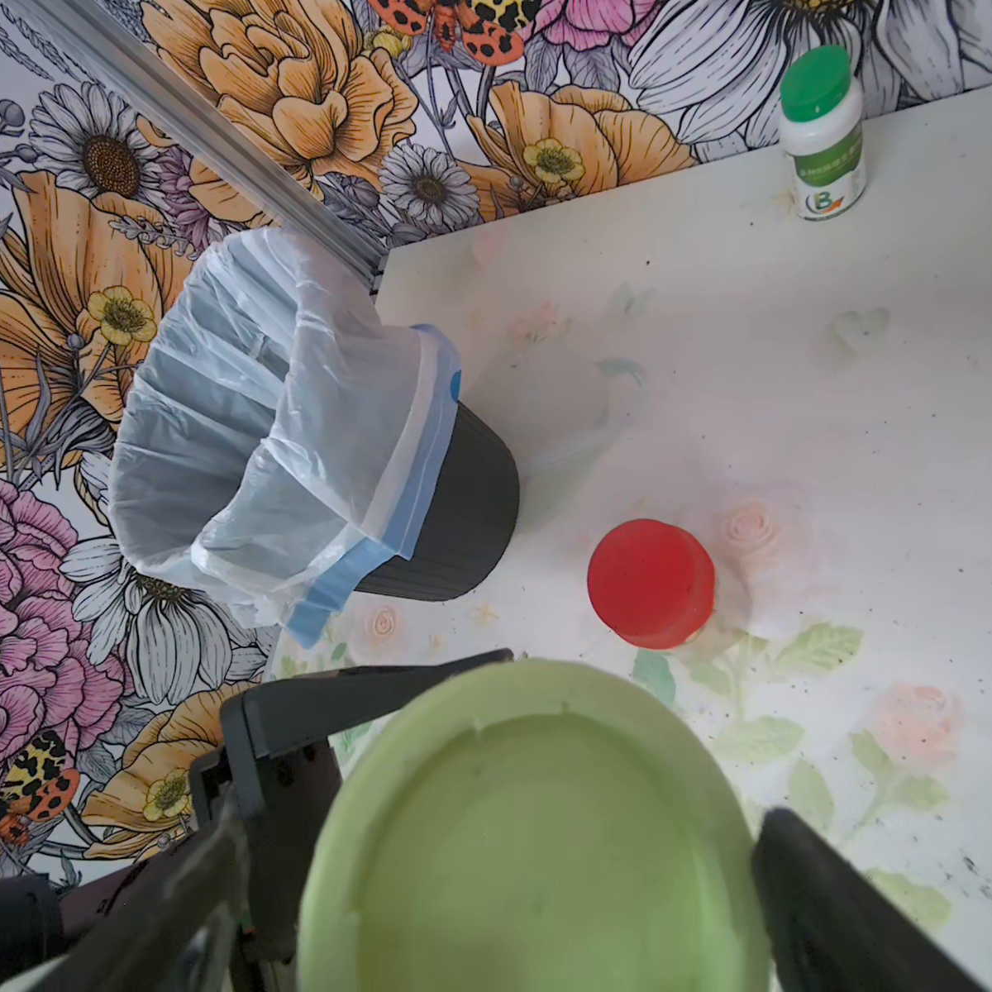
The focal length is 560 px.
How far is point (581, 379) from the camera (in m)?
0.537
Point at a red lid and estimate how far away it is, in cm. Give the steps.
Location: (651, 579)
Opposite edges: (608, 627), (696, 539)
Size in pixels = √((696 − 608)² + (627 − 539)²) = 124 px
Actual size ≈ 6.9 cm
Depth = focal length × actual size / size in pixels = 560 × 6.9 / 124 = 31.2 cm
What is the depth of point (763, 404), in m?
0.433
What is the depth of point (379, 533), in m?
0.337
